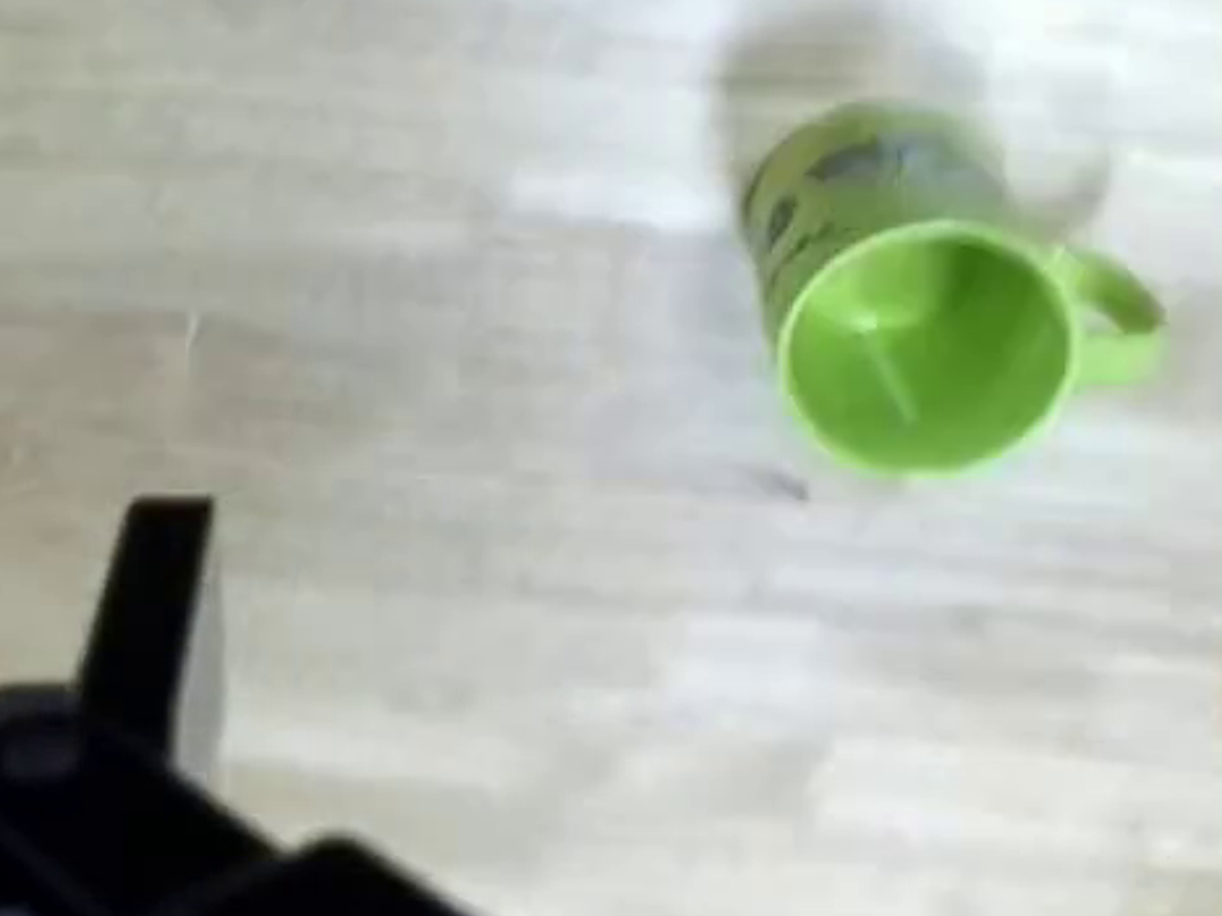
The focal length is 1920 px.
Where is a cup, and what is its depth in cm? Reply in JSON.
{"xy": [951, 323], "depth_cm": 62.6}
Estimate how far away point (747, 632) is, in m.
0.719
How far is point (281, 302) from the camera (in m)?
0.663
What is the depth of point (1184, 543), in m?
0.687
